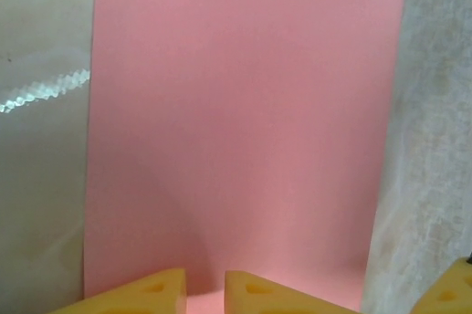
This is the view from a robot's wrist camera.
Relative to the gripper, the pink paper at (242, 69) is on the right.
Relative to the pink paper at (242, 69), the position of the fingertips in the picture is lower.
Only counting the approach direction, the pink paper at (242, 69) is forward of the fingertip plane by 0.03 m.
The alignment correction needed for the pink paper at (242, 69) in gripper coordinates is 0.01 m right and 0.05 m up.
